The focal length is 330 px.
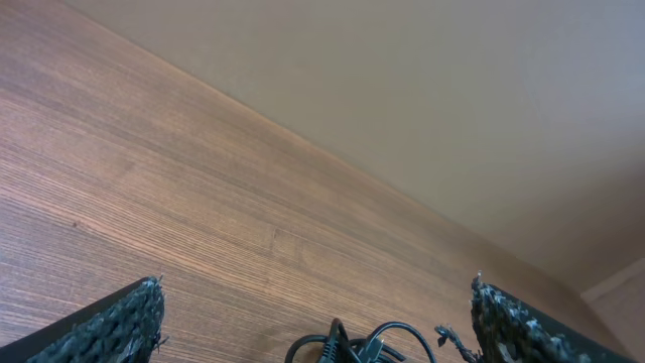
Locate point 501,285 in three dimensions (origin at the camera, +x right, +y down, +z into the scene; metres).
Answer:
(0.350, 0.204, 0.638)

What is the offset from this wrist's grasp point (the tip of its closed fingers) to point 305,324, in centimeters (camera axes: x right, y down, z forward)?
(-1.5, 9.8, 20.7)

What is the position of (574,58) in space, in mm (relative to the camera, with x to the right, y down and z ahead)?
(441, -216, 567)

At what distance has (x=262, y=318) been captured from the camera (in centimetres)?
28.1

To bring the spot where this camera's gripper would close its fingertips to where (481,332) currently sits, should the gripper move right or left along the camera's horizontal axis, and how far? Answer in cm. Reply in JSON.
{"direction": "right", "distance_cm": 4.6}

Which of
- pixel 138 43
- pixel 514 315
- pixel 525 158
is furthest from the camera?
pixel 525 158

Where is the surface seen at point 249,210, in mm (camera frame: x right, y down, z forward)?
(-86, 32, 378)

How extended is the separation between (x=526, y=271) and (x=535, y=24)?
0.566 m

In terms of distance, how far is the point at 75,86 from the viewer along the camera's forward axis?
0.364m

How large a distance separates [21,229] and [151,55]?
0.386 m

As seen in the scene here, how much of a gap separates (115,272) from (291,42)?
432mm

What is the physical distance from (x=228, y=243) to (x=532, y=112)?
608 mm

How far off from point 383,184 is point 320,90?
9.23 inches

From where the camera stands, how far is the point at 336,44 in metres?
0.541

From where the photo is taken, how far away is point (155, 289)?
0.303 ft

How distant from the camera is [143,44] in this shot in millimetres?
529

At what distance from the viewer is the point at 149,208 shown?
0.981ft

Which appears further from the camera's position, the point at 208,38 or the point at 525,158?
the point at 525,158

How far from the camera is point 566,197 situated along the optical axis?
29.03 inches

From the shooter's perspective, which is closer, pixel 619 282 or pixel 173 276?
pixel 173 276

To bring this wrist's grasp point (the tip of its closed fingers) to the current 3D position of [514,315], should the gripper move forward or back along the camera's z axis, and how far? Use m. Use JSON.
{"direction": "back", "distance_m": 0.018}

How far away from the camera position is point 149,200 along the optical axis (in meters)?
0.306

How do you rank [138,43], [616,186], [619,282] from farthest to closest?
[619,282]
[616,186]
[138,43]

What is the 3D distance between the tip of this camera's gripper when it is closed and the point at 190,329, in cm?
18.9

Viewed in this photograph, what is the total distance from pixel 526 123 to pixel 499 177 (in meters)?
0.127

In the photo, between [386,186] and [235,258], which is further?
[386,186]

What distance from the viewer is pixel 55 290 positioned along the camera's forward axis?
0.684ft
